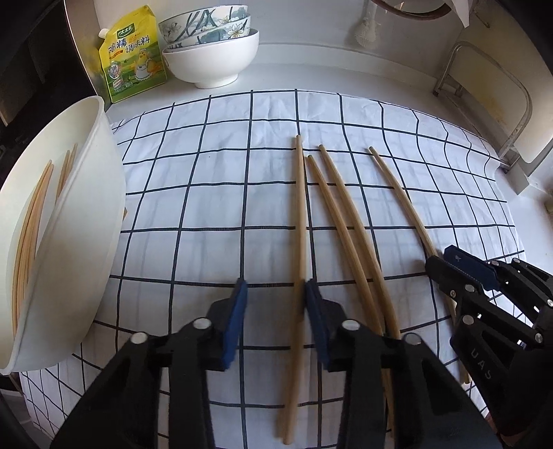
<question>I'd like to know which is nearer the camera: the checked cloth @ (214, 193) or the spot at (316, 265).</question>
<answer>The spot at (316, 265).</answer>
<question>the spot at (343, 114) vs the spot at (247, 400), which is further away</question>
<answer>The spot at (343, 114).</answer>
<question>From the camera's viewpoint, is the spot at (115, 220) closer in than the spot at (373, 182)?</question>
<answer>Yes.</answer>
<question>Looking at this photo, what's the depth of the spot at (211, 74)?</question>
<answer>~20.8 centimetres.</answer>
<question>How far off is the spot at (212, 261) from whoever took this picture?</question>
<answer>~13.4 centimetres.</answer>
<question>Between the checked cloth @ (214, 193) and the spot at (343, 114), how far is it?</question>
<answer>~15.4 centimetres.</answer>
